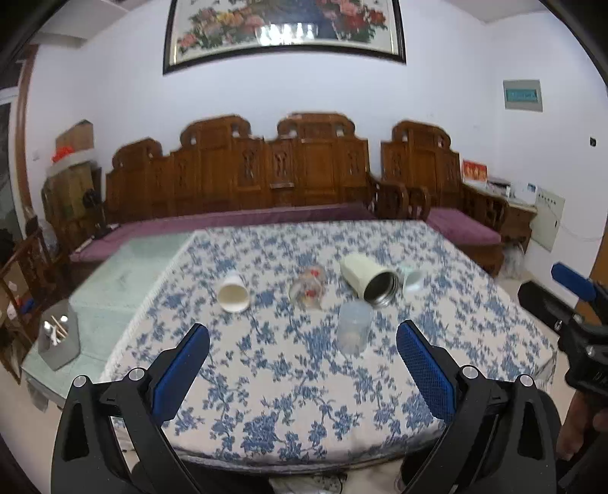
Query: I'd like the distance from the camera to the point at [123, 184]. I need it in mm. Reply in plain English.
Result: Estimated at 1399 mm.
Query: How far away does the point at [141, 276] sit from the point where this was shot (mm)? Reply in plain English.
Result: I'd estimate 608 mm.
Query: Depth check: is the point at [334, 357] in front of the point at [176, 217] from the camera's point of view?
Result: Yes.
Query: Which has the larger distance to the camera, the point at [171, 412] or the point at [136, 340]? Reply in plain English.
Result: I'd go with the point at [136, 340].
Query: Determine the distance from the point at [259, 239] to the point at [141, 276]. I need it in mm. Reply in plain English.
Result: Straight line: 422 mm.
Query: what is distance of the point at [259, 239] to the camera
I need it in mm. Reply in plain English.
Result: Looks like 797 mm.
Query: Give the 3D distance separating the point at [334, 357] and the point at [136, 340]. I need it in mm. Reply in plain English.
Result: It comes to 409 mm.
